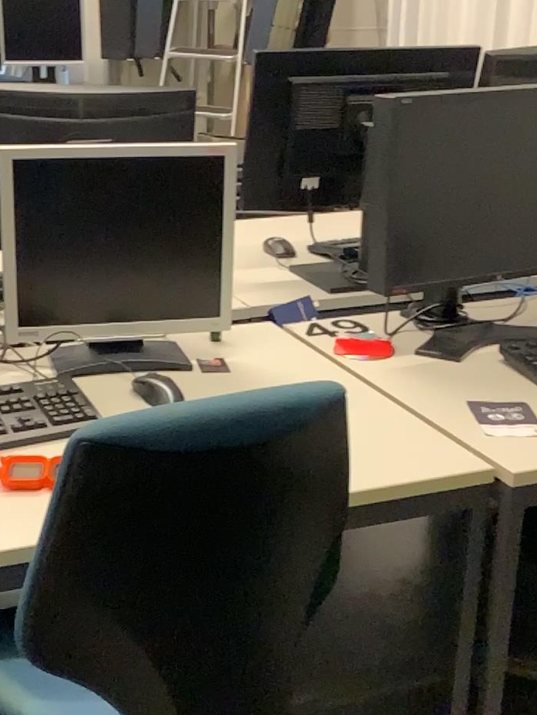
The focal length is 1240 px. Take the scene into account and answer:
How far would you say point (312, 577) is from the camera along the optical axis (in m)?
1.48

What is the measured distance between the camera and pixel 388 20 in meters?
4.75

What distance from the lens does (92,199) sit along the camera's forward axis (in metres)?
2.17

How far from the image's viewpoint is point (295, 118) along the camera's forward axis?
2.81m

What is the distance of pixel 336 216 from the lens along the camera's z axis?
3.02 metres

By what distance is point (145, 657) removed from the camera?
137 cm

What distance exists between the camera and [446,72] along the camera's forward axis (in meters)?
2.90

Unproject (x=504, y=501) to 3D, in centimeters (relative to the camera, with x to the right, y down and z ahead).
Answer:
(36, 22, 192)

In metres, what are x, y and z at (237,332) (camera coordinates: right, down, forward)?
(-0.06, -0.05, 2.48)

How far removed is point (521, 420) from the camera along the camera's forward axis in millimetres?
2079

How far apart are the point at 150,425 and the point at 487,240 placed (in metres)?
1.28

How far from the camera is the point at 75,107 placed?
2778 millimetres

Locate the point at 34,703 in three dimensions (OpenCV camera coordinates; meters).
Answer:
(-0.29, 0.44, 1.53)
